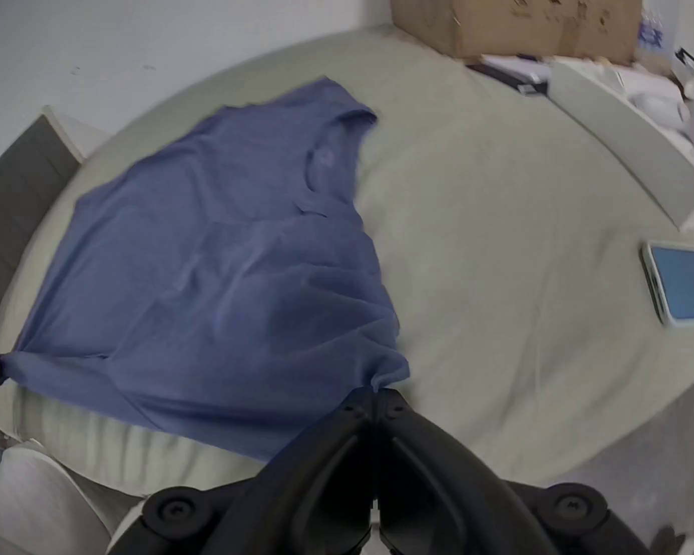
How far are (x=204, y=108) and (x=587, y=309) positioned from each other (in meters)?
0.735

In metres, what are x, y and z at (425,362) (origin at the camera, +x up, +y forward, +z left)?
(-0.049, 0.156, -0.045)

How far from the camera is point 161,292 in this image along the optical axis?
0.753 feet

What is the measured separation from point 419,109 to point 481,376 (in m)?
0.310

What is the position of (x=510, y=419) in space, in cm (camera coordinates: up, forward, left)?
(-7.9, 12.6, -8.8)

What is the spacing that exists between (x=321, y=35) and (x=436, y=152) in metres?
0.932

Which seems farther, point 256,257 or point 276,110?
point 276,110

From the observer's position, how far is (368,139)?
28.5 centimetres

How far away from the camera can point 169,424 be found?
0.166 meters

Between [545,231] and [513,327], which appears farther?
[545,231]

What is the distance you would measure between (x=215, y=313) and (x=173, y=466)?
0.124 metres

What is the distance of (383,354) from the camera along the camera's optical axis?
0.156 meters

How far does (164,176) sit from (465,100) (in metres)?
0.427

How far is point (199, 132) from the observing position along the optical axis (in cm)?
39.2

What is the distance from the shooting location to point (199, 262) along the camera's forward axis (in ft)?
0.764

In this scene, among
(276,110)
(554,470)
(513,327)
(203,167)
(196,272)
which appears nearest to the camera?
(554,470)

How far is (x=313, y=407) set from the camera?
0.154 meters

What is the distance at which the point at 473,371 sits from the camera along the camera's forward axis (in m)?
0.146

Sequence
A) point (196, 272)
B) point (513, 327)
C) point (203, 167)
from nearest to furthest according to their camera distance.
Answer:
point (513, 327) → point (196, 272) → point (203, 167)

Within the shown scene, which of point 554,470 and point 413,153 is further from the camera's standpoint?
point 413,153

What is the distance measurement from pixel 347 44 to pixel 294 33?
358mm

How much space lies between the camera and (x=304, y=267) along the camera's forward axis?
0.195 m

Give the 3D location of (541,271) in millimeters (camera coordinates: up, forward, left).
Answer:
(3, 165, -133)
